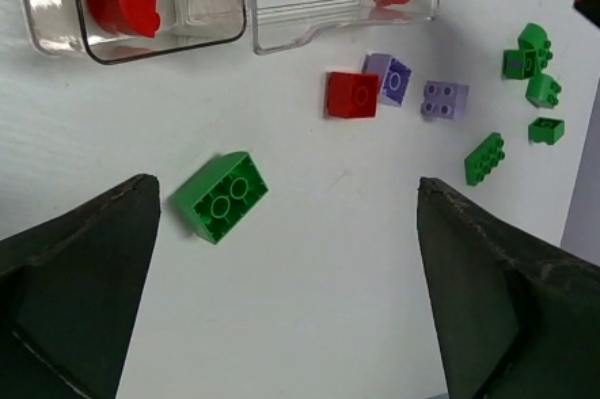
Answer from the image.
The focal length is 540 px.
1. Tapping the tiny red brick at 352,92 on its right side as the camera sees it: will that move the tiny red brick at 352,92 away from the blocky green brick at 223,192?
No
2. Does nudging the tiny red brick at 352,92 on its right side, as the camera sees it, move it closer or farther, relative to the blocky green brick at 223,192?
Closer
